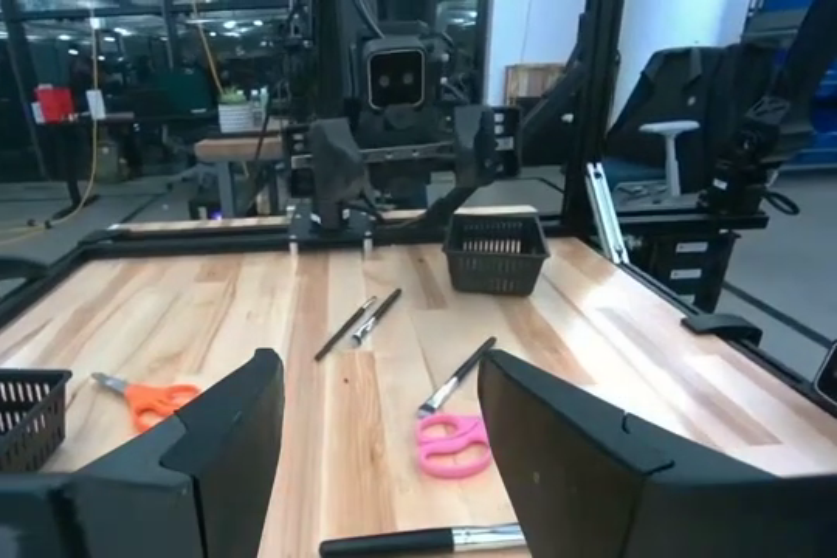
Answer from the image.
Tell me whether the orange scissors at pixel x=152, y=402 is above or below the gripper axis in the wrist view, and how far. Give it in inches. down by 6.7 in
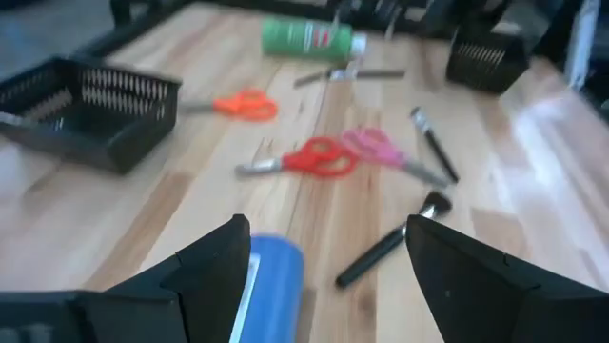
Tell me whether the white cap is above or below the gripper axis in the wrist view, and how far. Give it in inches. up by 3.5 in
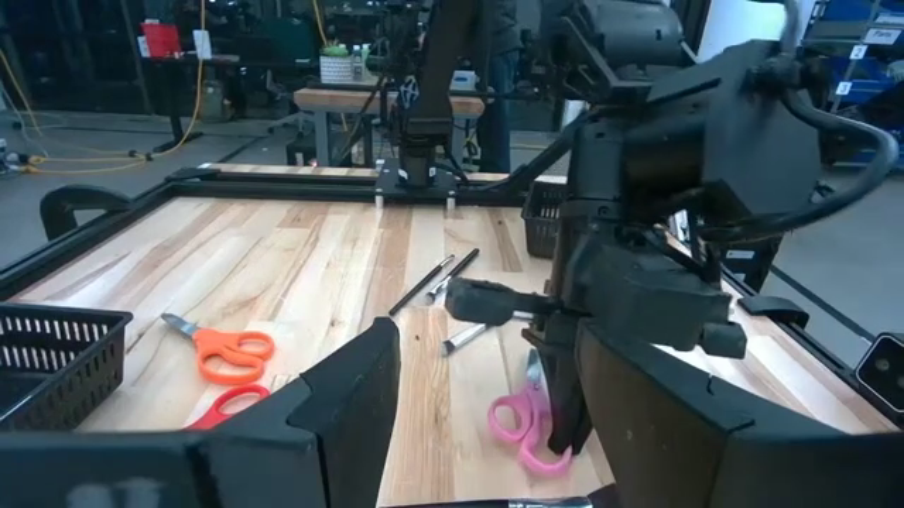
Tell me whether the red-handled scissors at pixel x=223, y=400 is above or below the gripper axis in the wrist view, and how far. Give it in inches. down by 5.8 in
